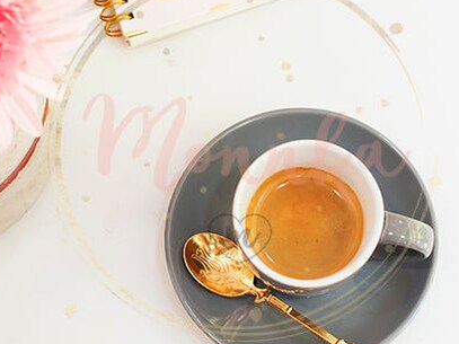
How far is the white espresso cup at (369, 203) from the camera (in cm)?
52.8
